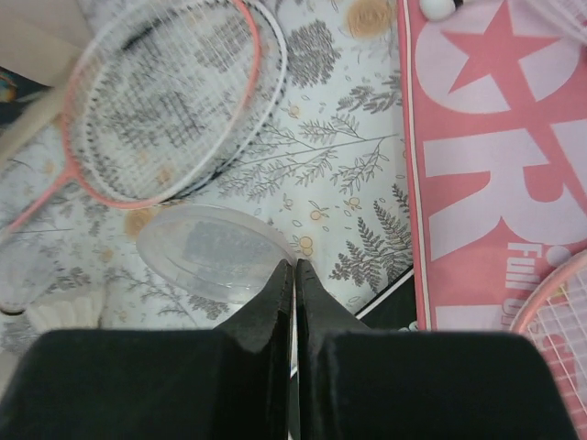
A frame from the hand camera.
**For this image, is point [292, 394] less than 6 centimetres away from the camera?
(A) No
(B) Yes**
A

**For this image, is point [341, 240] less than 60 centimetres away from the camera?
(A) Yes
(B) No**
A

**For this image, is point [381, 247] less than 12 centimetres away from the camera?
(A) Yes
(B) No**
B

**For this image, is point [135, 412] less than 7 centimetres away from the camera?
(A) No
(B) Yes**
B

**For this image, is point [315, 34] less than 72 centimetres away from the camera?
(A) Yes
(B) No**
A

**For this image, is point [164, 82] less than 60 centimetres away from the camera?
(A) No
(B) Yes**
B

